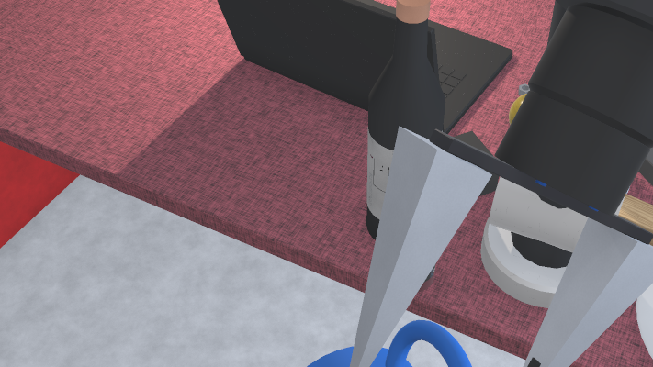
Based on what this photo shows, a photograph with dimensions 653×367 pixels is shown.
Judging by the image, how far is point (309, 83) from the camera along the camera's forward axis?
1050 mm

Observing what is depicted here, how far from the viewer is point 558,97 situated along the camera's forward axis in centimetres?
31.5

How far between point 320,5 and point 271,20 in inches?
4.45

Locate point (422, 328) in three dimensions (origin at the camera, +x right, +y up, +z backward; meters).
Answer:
(0.046, -0.070, -0.367)

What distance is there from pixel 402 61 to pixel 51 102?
1.858 feet

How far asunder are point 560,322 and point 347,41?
591mm

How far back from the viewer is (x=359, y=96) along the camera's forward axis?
3.277ft

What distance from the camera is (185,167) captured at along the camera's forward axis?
37.53 inches

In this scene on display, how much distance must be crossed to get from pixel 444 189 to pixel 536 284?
0.507m

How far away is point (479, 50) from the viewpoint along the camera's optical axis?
42.94 inches

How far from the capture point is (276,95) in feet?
3.436

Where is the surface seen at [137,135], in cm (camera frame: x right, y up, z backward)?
(-24.5, 6.3, -99.7)

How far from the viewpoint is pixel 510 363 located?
1799 millimetres

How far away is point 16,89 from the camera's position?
42.13 inches

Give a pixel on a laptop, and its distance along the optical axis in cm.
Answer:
(340,37), 90.5 cm
